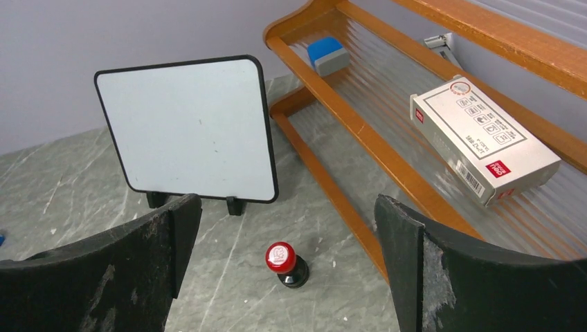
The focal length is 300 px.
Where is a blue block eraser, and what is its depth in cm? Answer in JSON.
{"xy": [329, 55], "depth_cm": 37.6}
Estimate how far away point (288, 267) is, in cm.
34.4
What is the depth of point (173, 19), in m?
0.546
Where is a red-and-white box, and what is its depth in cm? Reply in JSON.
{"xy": [502, 162], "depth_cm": 23.0}
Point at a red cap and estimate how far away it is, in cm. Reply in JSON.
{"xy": [280, 256], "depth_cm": 34.7}
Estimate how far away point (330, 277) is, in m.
0.394
